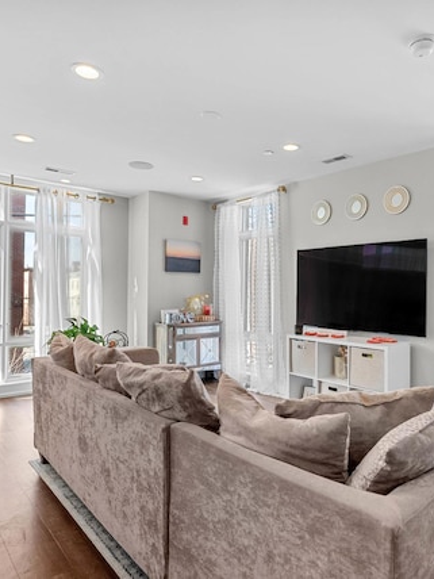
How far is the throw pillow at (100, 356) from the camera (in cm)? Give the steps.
Endpoints: (73, 341), (131, 361)
Actual span ≈ 34.7 cm
Span in the image = sqrt((131 - 73)^2 + (361 - 341)^2) = 61 px
Focal length ≈ 430 px
Distance = focal length * actual span / span in the image = 430 * 34.7 / 61 = 244.6 cm
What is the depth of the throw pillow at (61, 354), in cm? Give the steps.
Endpoints: (58, 332), (62, 367)
Actual span ≈ 22.4 cm
Span in the image = sqrt((62 - 58)^2 + (367 - 332)^2) = 35 px
Distance = focal length * actual span / span in the image = 430 * 22.4 / 35 = 275.2 cm
